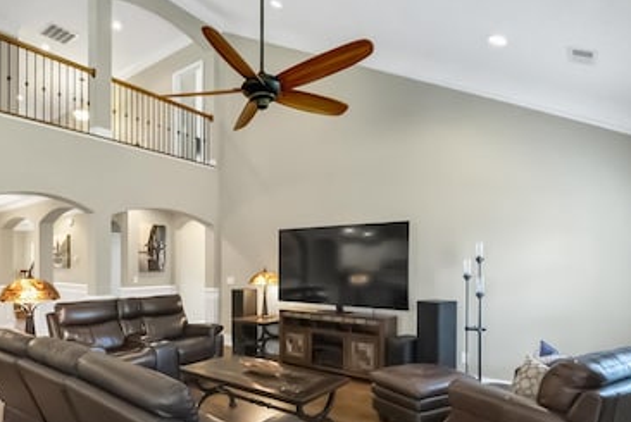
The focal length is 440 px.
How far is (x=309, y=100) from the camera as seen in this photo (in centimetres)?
370

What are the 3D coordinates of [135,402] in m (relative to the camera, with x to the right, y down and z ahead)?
(-0.72, 0.76, 1.59)

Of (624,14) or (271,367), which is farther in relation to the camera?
(271,367)

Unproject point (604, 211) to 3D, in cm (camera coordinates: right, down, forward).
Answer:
(272, 4, 486)

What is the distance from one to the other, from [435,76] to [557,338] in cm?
312

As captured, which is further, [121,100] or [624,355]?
[121,100]

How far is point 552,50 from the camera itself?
403 cm

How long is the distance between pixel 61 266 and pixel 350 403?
6898mm

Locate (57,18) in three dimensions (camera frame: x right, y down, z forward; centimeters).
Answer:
(-413, -305, 667)

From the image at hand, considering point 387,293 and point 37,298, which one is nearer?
point 37,298

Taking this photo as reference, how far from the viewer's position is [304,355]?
5689 mm

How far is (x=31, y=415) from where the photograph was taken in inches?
92.9

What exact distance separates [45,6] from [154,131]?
94.7 inches

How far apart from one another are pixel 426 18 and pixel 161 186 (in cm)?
396

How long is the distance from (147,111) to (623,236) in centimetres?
649

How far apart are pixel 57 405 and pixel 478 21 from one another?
4.17 metres

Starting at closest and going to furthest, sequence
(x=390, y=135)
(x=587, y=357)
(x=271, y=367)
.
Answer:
1. (x=587, y=357)
2. (x=271, y=367)
3. (x=390, y=135)

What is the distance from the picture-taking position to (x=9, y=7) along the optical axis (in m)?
6.49

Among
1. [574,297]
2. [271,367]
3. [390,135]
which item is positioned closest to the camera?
[271,367]

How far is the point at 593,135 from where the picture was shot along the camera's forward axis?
4.96 metres

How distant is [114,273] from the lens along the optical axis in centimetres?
669

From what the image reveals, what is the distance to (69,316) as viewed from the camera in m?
4.45

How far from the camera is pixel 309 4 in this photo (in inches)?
198
